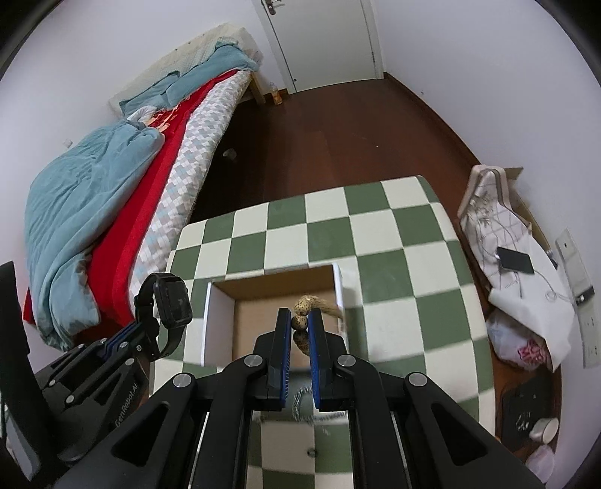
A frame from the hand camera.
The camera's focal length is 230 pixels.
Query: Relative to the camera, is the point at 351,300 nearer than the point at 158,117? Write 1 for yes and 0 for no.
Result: 1
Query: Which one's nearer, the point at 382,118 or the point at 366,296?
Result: The point at 366,296
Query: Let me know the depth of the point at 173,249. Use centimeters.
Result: 48.2 centimetres
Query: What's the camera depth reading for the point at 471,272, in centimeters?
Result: 67.2 centimetres
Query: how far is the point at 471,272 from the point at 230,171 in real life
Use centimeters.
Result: 140.1 centimetres
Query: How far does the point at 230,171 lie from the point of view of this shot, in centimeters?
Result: 135.9 centimetres
